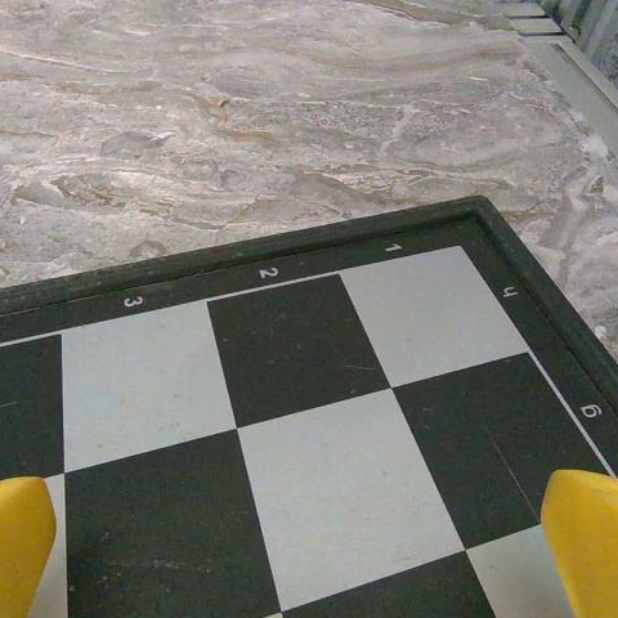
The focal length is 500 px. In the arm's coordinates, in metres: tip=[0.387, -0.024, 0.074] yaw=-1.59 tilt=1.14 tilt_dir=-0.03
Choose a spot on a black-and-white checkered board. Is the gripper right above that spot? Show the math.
Black-and-white checkered board: at (339, 443)
Spot straight below the gripper: (298, 527)
Error right in the picture ≈ 0.011 m
Error up in the picture ≈ 0.018 m
Picture right, in the arm's axes = (cos(yaw), sin(yaw)) = (cos(-1.59), sin(-1.59)) = (-0.019, -1.000)
Picture up, in the arm's axes = (-sin(yaw), cos(yaw)) = (1.000, -0.019)
Move = error right × picture right + error up × picture up = 0.011 × (-0.019, -1.000) + 0.018 × (1.000, -0.019) = (0.018, -0.011) m
Target = tip + move = (0.387, -0.024) + (0.018, -0.011) = (0.405, -0.035) m
Distance to move = √(0.018² + (-0.011)²) = 0.021 m
Lined up (within 0.02 m)? 0.021 ≥ 0.02, so no
